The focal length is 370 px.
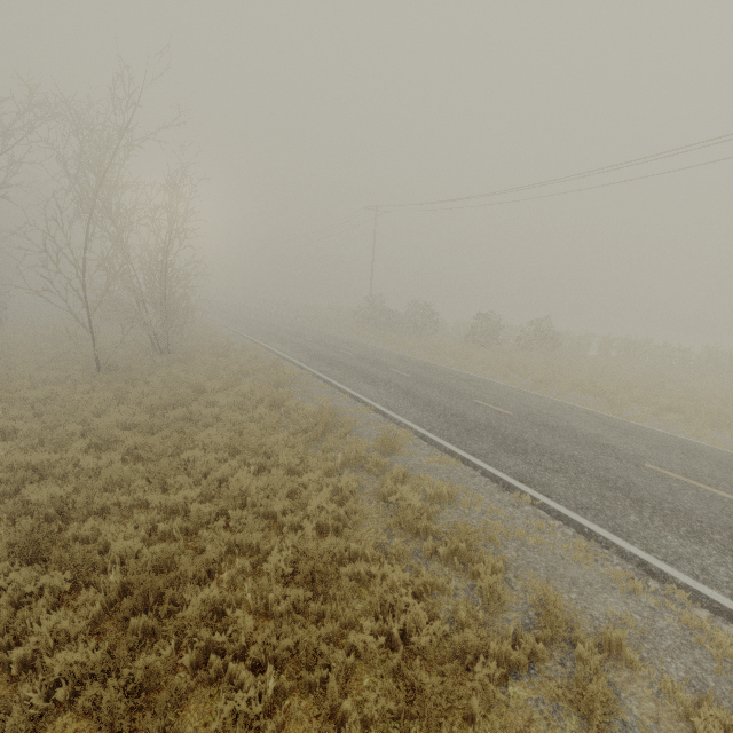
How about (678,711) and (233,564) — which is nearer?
(678,711)

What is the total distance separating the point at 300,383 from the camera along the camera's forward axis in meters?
16.6

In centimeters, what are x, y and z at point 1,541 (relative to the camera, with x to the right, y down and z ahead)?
(-587, 281, 590)

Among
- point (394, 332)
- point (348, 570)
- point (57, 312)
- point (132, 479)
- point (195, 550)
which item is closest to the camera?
point (348, 570)

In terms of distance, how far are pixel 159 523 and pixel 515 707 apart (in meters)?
6.22

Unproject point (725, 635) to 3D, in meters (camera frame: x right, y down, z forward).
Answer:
(4.83, 3.61, 4.93)

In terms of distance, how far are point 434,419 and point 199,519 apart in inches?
302

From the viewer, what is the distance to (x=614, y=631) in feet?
15.8

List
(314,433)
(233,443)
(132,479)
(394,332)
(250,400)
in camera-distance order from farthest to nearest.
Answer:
(394,332)
(250,400)
(314,433)
(233,443)
(132,479)

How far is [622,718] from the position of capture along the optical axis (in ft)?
13.3

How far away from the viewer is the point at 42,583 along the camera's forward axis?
529 cm

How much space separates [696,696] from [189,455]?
9703 millimetres

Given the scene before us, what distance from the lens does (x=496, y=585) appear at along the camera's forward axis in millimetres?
5363

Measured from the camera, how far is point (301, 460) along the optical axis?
31.9ft

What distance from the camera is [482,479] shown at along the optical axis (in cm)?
895

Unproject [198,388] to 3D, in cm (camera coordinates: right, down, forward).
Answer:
(-676, 90, 1476)

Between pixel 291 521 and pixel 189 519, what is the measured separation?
2.16m

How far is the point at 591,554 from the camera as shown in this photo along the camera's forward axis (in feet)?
20.9

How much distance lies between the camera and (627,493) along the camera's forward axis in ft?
26.6

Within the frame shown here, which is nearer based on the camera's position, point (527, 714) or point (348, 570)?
point (527, 714)

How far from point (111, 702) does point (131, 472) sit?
575 cm

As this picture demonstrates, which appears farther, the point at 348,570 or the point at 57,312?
the point at 57,312
